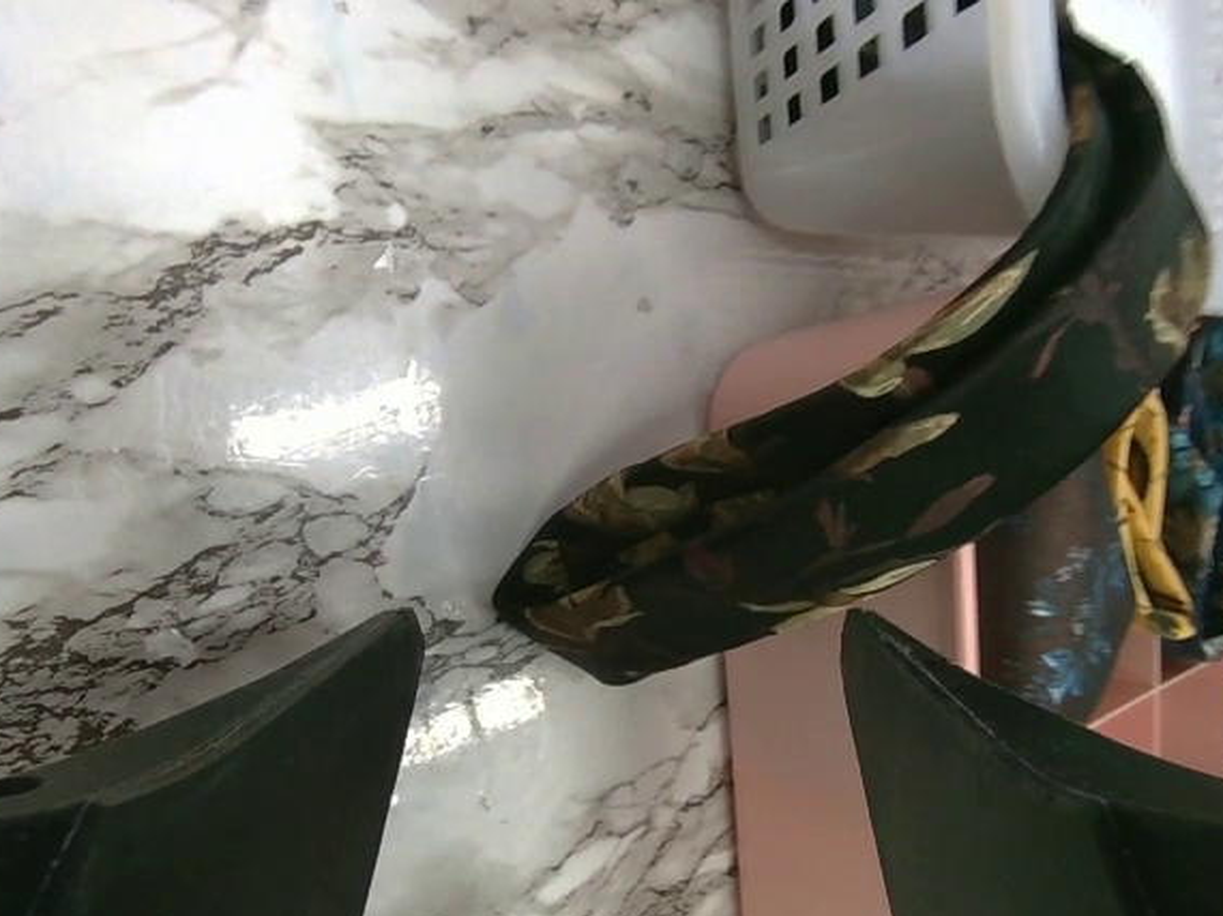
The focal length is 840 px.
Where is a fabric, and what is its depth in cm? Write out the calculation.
Location: (794, 513)
Edge pixels: (614, 681), (1170, 158)
Apparent size = √((1170 - 614)² + (681 - 158)²) = 763 px
Physical size ≈ 14.2 cm
Depth = focal length · physical size / apparent size = 840 · 14.2 / 763 = 15.6 cm
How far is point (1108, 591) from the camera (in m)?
0.17
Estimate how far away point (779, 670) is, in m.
0.21
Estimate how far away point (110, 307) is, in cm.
14.5
